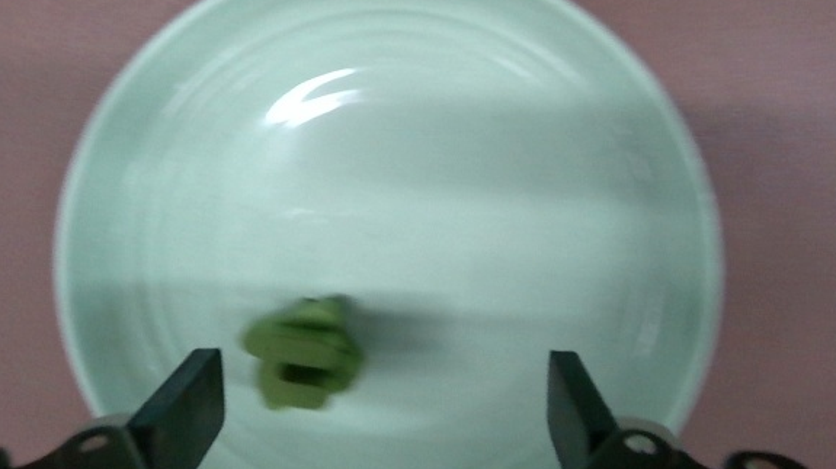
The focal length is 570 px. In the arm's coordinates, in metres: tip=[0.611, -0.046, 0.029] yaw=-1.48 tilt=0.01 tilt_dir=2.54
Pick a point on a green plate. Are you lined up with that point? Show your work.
Green plate: pixel (402, 131)
Going straight down, the gripper lands at: (391, 341)
Offset right in the picture ~ 0.005 m
Offset up in the picture ~ 0.073 m
Picture right, in the arm's axes = (cos(yaw), sin(yaw)) = (cos(-1.48), sin(-1.48)) = (0.091, -0.996)
Picture up, in the arm's axes = (-sin(yaw), cos(yaw)) = (0.996, 0.091)
Move = offset right * picture right + offset up * picture up = 0.005 * (0.091, -0.996) + 0.073 * (0.996, 0.091) = (0.073, 0.002) m
Target = tip + move = (0.611, -0.046) + (0.073, 0.002) = (0.684, -0.044) m
Distance to move = sqrt(0.073**2 + 0.002**2) = 0.073 m
Lined up (within 0.02 m)? 0.073 >= 0.02, so no
